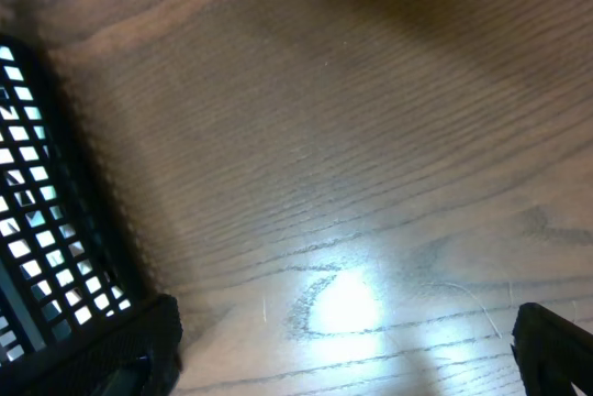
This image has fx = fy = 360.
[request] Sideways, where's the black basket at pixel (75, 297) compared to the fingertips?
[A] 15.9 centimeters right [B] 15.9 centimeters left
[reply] [B] 15.9 centimeters left
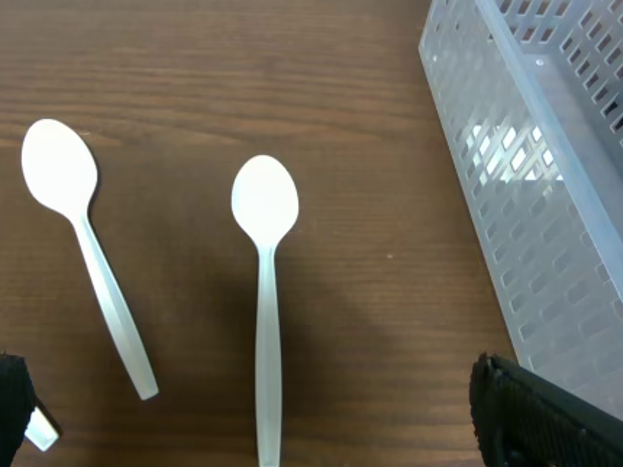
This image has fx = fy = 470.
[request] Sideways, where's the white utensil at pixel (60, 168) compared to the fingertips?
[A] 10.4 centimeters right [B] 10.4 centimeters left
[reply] [B] 10.4 centimeters left
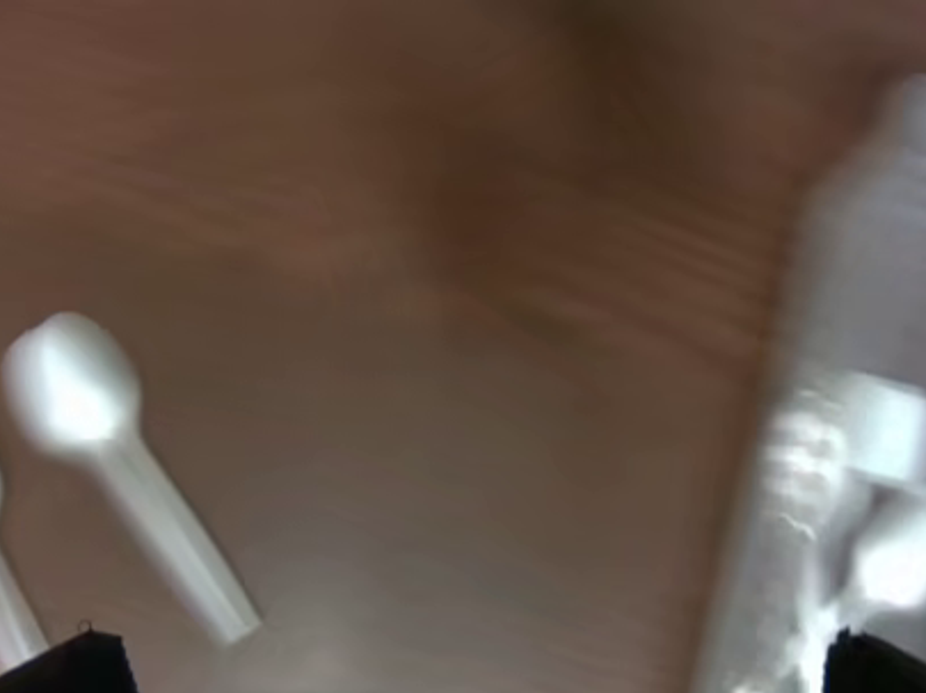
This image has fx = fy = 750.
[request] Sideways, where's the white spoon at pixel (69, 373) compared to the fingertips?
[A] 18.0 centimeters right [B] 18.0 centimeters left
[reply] [B] 18.0 centimeters left
